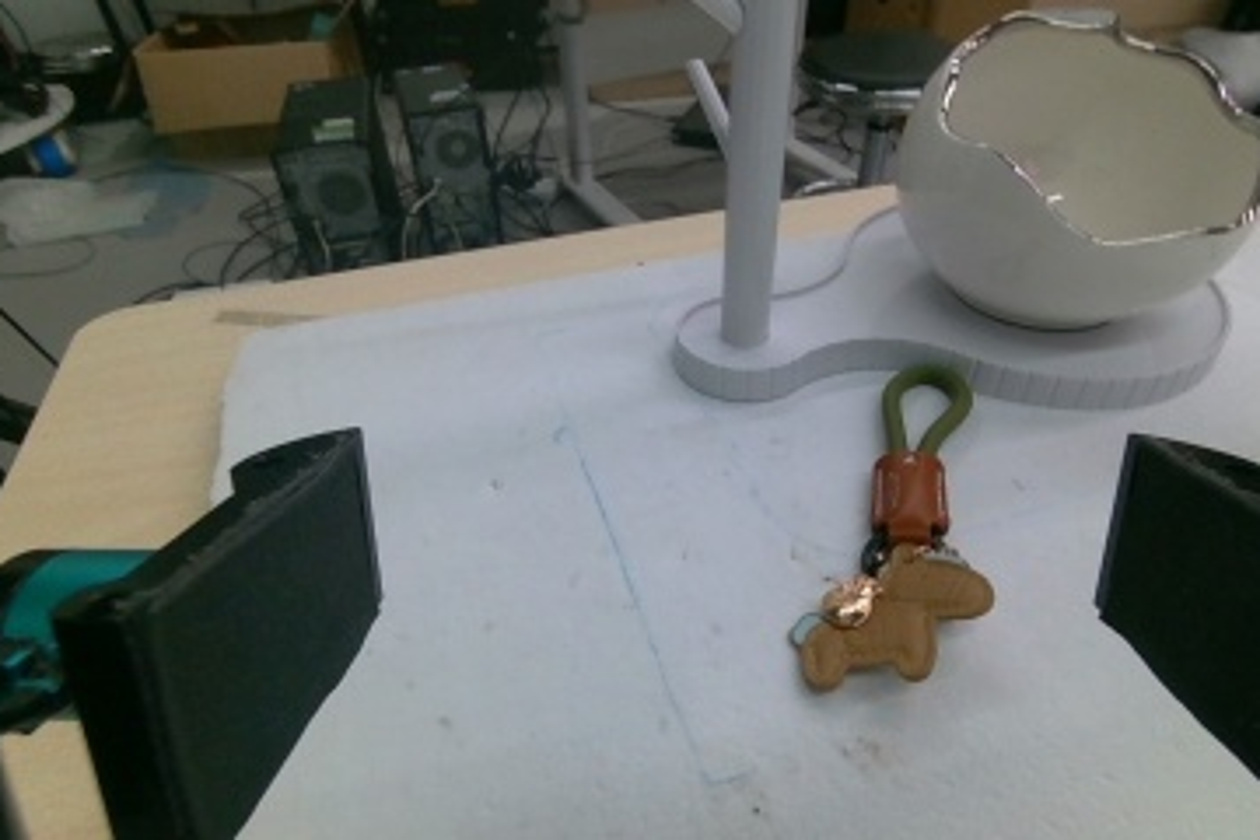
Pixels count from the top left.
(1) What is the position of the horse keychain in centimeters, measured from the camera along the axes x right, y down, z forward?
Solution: (7.3, 4.8, 22.0)
